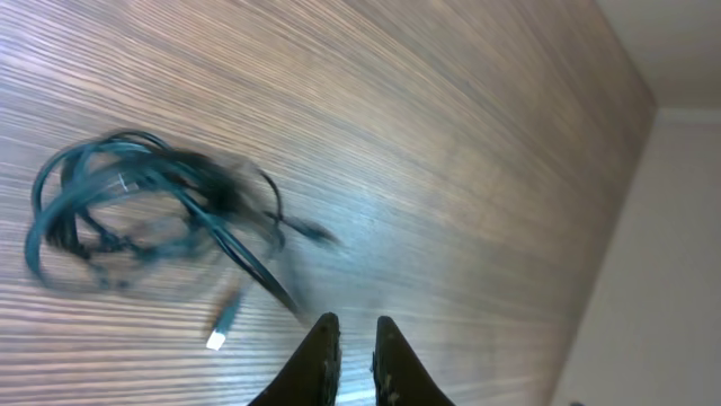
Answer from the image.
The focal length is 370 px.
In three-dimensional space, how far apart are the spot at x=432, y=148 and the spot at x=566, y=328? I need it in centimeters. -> 57.5 centimeters
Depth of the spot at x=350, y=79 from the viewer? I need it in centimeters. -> Looks like 33.5 centimeters.
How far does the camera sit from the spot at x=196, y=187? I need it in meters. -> Close to 0.279 meters.
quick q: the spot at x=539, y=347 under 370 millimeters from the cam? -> no
